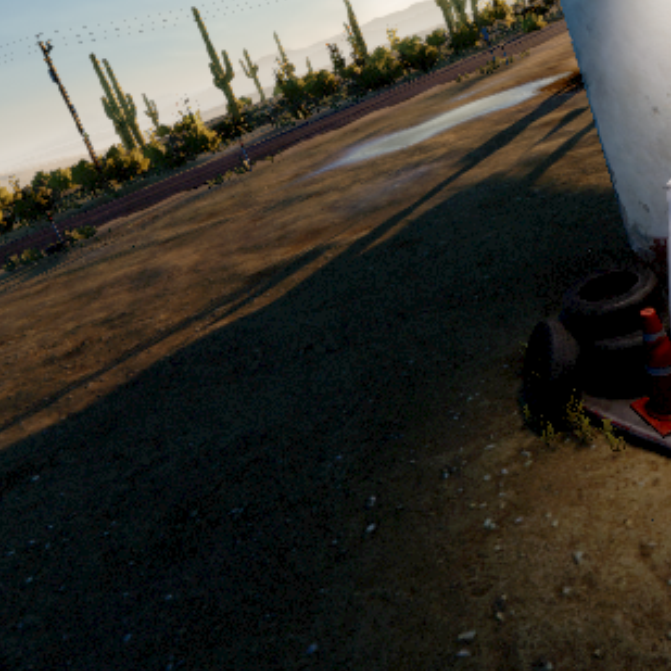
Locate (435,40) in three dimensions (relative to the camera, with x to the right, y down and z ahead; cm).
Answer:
(919, -2774, 6084)

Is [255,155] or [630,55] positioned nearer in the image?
[630,55]

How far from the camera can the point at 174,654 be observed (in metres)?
4.95

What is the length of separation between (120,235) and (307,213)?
9.24 m

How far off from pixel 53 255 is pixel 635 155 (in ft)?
71.3

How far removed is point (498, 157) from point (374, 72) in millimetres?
28110

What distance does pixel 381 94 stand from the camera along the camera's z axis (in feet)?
119

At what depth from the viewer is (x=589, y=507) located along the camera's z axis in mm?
4092

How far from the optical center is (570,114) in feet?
46.8

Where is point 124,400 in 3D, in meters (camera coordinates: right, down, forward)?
(-2.50, 0.68, 9.39)

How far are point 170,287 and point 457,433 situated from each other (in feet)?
30.7

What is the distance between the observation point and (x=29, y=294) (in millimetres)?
18867

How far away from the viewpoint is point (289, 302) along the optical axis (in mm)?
10251

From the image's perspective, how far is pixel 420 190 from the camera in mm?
13260

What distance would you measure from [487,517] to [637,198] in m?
2.37

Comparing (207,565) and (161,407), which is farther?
(161,407)

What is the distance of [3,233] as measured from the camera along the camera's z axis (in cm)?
3620

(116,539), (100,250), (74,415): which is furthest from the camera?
(100,250)

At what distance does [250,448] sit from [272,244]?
7746 mm

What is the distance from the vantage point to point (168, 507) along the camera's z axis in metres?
6.54

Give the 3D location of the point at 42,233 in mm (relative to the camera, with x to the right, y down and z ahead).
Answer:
(-11726, -4489, 30392)

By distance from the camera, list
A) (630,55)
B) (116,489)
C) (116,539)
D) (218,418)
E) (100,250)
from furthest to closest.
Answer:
(100,250)
(218,418)
(116,489)
(116,539)
(630,55)

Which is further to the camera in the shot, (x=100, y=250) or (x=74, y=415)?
(x=100, y=250)
